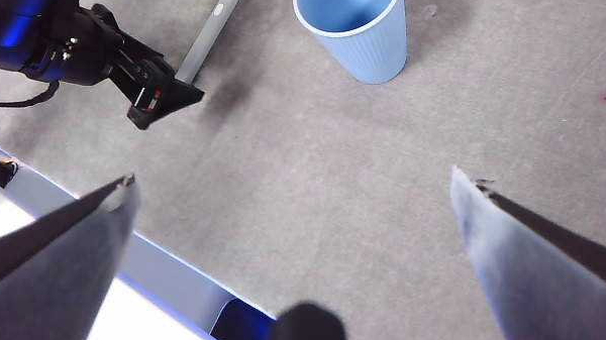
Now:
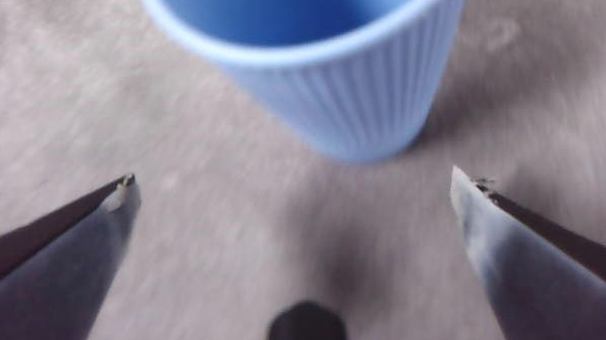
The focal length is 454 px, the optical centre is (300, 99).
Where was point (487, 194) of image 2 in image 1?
on the gripper
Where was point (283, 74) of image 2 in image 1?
[356, 35]
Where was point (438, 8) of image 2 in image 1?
[394, 7]
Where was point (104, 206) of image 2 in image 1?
on the gripper
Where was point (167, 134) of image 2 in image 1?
[289, 98]
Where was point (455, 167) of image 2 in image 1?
[423, 71]
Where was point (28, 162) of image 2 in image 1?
[224, 131]
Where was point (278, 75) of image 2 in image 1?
[355, 36]
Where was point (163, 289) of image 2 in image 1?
[313, 157]
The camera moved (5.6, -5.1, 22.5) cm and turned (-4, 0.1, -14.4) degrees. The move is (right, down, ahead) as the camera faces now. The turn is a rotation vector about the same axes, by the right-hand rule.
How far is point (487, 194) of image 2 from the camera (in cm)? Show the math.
In image 1: it moves with the camera, so can't triangulate
Depth ≈ 11.9 cm
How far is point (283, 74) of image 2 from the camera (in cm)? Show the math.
In image 1: (356, 35)
Lens distortion: small
With the camera's turn undone = (356, 35) rotated by (4, -0.1, 14.4) degrees = (374, 19)
Shift in x = 374 − 283 = 91 px
Pixels from centre = 374 − 300 = 74 px
Depth = (focal length × move right − pixels from centre × move ahead) ÷ shift = (454 × 5.6 − 74 × 22.5) ÷ 91 = (2542.4 − 1665) ÷ 91 = 877.4 ÷ 91 = 9.6 cm
